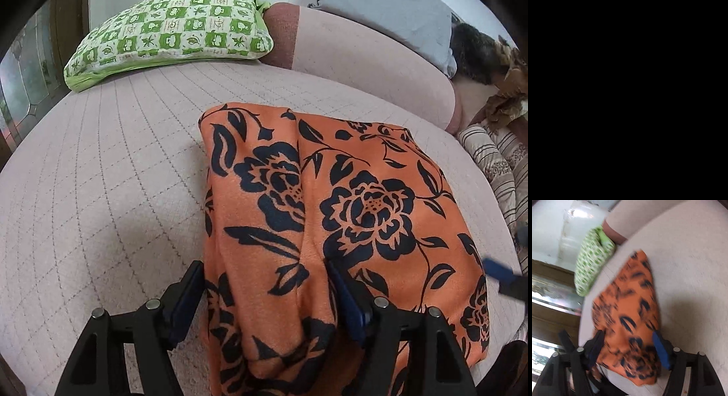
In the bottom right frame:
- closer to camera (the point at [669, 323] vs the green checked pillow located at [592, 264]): point at [669, 323]
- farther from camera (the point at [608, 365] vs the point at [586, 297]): point at [586, 297]
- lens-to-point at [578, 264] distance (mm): 581
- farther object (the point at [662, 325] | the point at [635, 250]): point at [635, 250]
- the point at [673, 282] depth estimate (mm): 152
